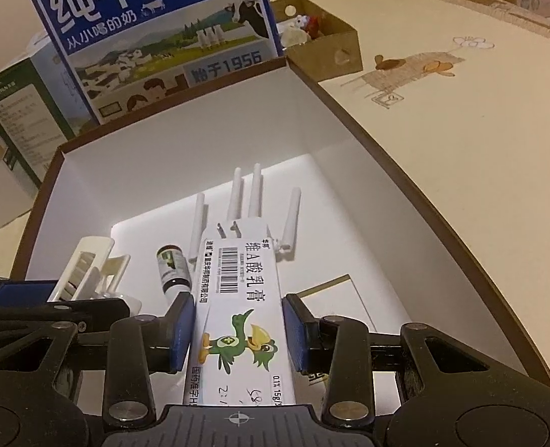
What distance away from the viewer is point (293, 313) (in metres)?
0.114

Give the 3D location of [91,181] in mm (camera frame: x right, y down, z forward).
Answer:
(-189, -43, 354)

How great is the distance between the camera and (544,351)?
7.93 inches

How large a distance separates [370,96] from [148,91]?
28.3cm

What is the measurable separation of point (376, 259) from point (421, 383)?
8.61 inches

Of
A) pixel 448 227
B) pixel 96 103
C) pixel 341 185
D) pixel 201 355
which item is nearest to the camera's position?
pixel 201 355

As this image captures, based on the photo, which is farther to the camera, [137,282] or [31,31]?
[31,31]

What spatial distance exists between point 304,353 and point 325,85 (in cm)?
48.0

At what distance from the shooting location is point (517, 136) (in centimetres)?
35.6

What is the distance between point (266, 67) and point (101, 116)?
0.632 feet

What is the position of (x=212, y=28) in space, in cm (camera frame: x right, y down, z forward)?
(-6.0, -19.5, 33.7)

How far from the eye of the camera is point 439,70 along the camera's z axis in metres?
0.484

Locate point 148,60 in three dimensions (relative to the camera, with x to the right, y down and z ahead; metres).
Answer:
(-0.127, -0.168, 0.346)

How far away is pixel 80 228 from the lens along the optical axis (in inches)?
12.81

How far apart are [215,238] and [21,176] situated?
480 millimetres

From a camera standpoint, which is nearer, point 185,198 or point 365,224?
point 365,224

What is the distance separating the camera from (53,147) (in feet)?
1.497

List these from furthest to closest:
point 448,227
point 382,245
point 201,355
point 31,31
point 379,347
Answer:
1. point 31,31
2. point 382,245
3. point 448,227
4. point 201,355
5. point 379,347

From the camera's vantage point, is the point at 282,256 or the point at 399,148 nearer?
the point at 282,256

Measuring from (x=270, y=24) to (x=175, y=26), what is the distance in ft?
0.316

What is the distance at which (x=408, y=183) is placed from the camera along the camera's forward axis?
183 mm

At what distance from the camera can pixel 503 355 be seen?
12.3 cm

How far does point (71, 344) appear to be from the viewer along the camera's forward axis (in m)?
0.077
